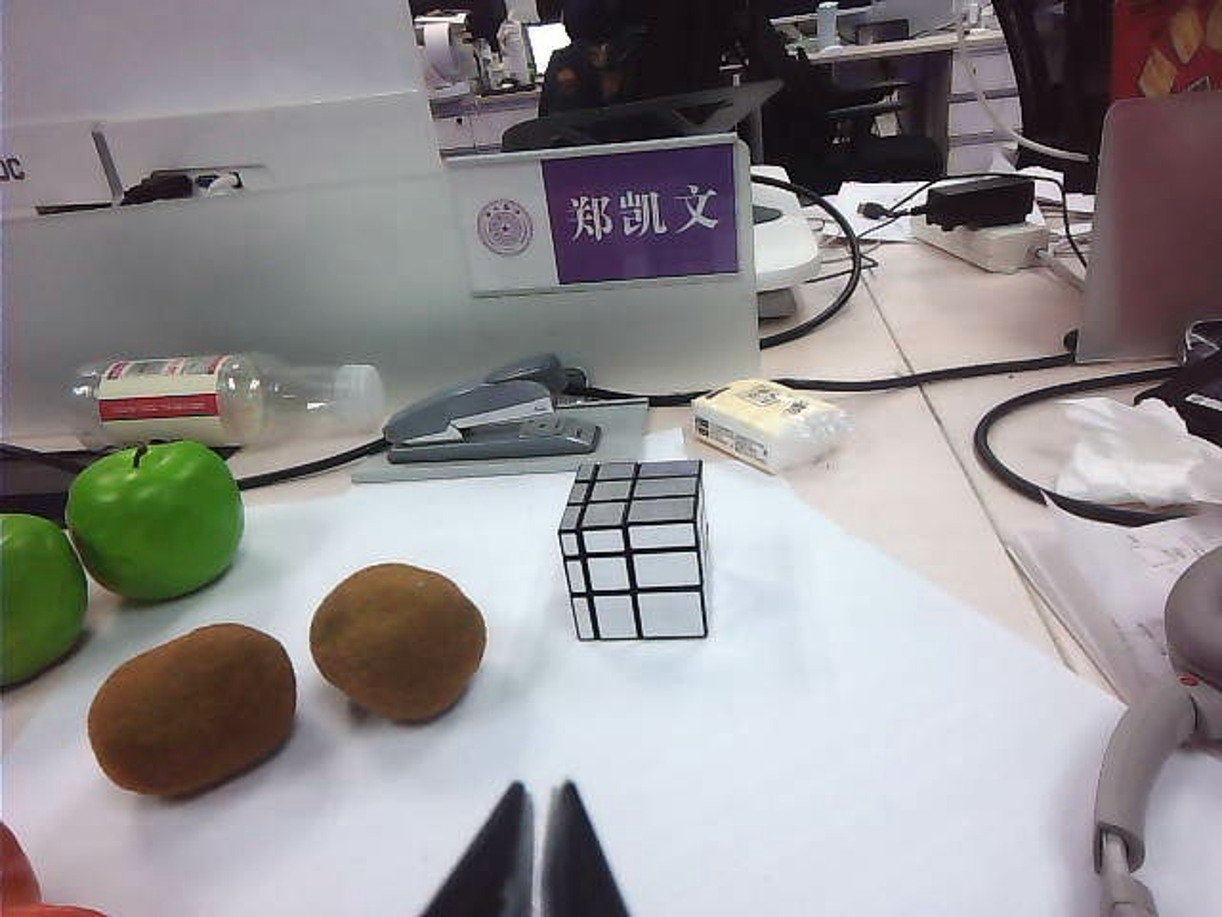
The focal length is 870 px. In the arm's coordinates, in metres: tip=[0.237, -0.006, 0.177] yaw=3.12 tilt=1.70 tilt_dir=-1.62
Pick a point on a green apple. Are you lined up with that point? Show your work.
Green apple: pixel (155, 511)
Where the gripper would land if lowered vertically: below the picture
Offset right in the picture ≈ -0.233 m
Offset up in the picture ≈ 0.297 m
Picture right, in the arm's axes = (cos(yaw), sin(yaw)) = (cos(3.12), sin(3.12)) = (-1.000, 0.022)
Picture up, in the arm's axes = (-sin(yaw), cos(yaw)) = (-0.022, -1.000)
Move = offset right × picture right + offset up × picture up = -0.233 × (-1.000, 0.022) + 0.297 × (-0.022, -1.000) = (0.226, -0.302) m
Target = tip + move = (0.237, -0.006) + (0.226, -0.302) = (0.463, -0.308) m
Distance to move = √(0.226² + (-0.302)²) = 0.377 m
Lined up (within 0.02 m)? 0.377 ≥ 0.02, so no
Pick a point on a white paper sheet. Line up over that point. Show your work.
White paper sheet: pixel (860, 753)
Where the gripper would land if lowered vertically: below the picture
Offset right in the picture ≈ 0.070 m
Offset up in the picture ≈ 0.166 m
Picture right, in the arm's axes = (cos(yaw), sin(yaw)) = (cos(3.12), sin(3.12)) = (-1.000, 0.022)
Picture up, in the arm's axes = (-sin(yaw), cos(yaw)) = (-0.022, -1.000)
Move = offset right × picture right + offset up × picture up = 0.070 × (-1.000, 0.022) + 0.166 × (-0.022, -1.000) = (-0.074, -0.164) m
Target = tip + move = (0.237, -0.006) + (-0.074, -0.164) = (0.163, -0.170) m
Distance to move = √((-0.074)² + (-0.164)²) = 0.180 m
Lined up to begin with (within 0.02 m)? 0.180 ≥ 0.02, so no
